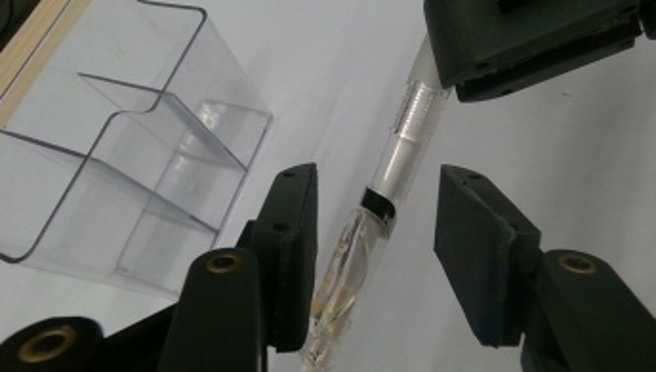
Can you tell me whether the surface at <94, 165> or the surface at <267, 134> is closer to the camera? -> The surface at <94, 165>.
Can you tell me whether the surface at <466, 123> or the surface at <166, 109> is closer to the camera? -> The surface at <166, 109>.
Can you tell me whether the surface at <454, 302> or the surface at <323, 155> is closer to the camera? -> The surface at <454, 302>.
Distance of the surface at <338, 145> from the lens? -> 0.249 meters.
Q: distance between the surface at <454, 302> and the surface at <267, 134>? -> 0.150 meters.
